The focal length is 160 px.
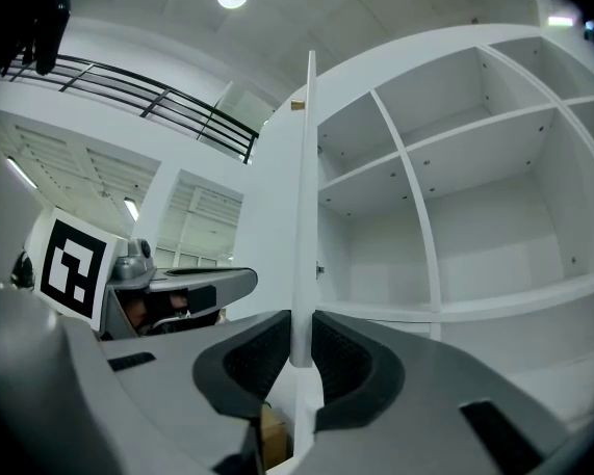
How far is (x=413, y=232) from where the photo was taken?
1.336ft

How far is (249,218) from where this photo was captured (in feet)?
4.913

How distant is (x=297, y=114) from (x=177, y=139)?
1314 mm

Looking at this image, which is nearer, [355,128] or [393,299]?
[393,299]

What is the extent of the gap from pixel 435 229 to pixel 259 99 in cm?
384.4

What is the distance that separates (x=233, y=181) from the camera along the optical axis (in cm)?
173.5

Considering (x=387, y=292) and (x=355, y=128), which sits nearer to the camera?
(x=387, y=292)

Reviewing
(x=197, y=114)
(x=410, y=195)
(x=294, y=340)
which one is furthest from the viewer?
(x=197, y=114)

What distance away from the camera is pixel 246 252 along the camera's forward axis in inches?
53.24

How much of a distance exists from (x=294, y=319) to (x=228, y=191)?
1936 millimetres

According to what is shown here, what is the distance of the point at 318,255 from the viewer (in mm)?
430

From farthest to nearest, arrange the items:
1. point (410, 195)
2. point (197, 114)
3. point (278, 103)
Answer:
point (278, 103) > point (197, 114) > point (410, 195)

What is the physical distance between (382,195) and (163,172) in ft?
6.032

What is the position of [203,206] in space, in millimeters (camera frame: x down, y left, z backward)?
(-502, 1516, -2333)

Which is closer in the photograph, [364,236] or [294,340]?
[294,340]

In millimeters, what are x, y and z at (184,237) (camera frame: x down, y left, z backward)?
(1, 2949, -3673)

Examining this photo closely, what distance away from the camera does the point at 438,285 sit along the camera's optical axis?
18.1 centimetres

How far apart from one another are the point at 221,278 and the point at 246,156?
2455 mm

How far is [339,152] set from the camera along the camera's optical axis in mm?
625

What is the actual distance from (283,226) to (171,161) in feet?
4.666

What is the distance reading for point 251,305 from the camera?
1061mm

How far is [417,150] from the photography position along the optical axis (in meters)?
0.250

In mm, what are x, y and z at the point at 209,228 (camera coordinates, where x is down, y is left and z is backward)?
(-202, 1901, -3200)
